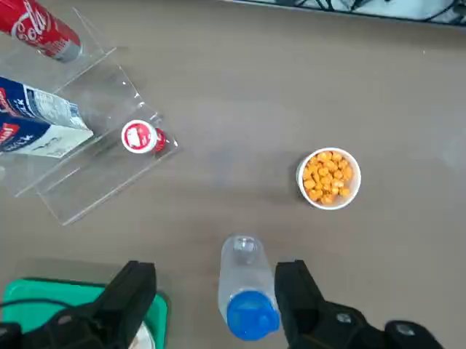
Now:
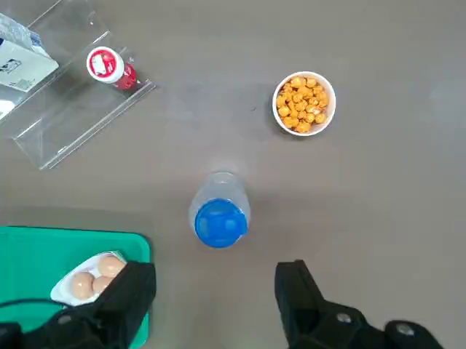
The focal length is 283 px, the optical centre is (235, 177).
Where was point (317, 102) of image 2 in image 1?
[341, 175]
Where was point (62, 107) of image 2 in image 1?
[89, 165]
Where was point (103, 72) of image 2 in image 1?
[137, 144]
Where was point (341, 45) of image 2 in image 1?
[366, 118]
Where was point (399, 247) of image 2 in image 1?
[417, 317]
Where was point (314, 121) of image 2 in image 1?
[339, 193]
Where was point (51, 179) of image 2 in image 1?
[72, 233]
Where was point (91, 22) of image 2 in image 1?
[123, 82]
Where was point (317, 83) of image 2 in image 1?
[343, 158]
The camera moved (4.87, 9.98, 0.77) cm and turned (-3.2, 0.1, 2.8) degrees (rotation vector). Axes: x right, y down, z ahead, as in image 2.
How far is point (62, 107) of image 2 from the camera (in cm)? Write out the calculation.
Match in image 1: (89, 165)
Lens distortion: small
With the camera's turn undone = (89, 165) rotated by (3.2, -0.1, -2.8) degrees = (87, 156)
Parallax in y = 156 - 107 = 49 px
Pixels from centre = 156 - 177 = -21 px
Depth = (focal length × move down - pixels from centre × move ahead) / parallax = (283 × 9.98 - (-21) × 0.77) / 49 = (2824.34 - (-16.17)) / 49 = 2840.51 / 49 = 58.0 cm
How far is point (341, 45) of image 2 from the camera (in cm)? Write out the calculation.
Match in image 1: (366, 118)
Lens distortion: small
With the camera's turn undone = (366, 118) rotated by (3.2, -0.1, -2.8) degrees = (364, 95)
Parallax in y = 95 - 45 = 50 px
Pixels from centre = 95 - 177 = -82 px
Depth = (focal length × move down - pixels from centre × move ahead) / parallax = (283 × 9.98 - (-82) × 0.77) / 50 = (2824.34 - (-63.14)) / 50 = 2887.48 / 50 = 57.7 cm
